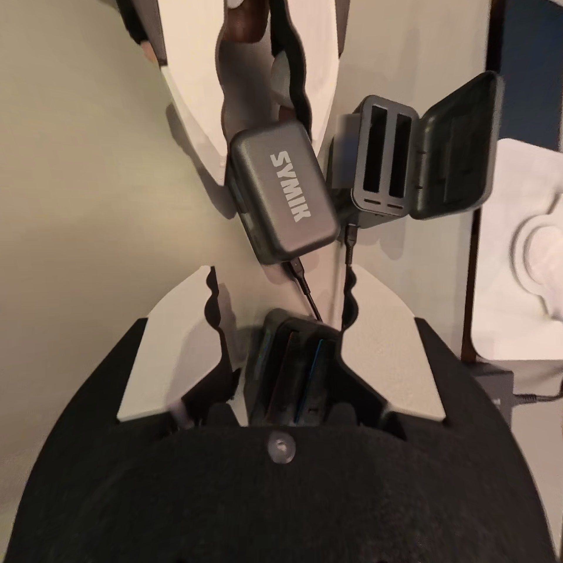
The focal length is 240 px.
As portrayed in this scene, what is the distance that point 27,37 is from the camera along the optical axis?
149mm

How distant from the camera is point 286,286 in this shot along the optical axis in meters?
0.195

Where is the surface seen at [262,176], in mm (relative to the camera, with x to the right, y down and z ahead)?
(-10, -57, 128)

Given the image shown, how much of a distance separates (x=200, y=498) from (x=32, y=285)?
189 millimetres

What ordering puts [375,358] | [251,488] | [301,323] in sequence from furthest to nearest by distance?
[301,323] → [375,358] → [251,488]

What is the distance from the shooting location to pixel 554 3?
25.2 centimetres

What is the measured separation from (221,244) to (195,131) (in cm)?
7.8

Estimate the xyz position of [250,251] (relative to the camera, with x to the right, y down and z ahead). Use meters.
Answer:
(-0.024, -0.024, 0.187)

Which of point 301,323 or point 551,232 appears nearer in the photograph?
point 301,323

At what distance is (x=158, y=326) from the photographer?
8.5cm

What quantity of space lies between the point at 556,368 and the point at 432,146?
12.03 inches

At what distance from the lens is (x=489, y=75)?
12.9cm

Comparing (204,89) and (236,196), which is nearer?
(204,89)

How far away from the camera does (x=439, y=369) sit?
0.229 ft

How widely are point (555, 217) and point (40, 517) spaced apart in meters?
0.413

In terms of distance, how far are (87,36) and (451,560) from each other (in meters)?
0.284

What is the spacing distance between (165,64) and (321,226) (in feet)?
0.334

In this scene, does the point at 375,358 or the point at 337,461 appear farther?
the point at 375,358

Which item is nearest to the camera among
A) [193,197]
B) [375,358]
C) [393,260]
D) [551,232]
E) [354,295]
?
[375,358]

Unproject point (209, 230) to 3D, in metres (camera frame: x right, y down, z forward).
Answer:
(-0.055, -0.040, 0.179)

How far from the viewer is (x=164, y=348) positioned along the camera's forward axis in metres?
0.076

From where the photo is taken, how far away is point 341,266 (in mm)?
206

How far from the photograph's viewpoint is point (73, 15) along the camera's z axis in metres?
0.154
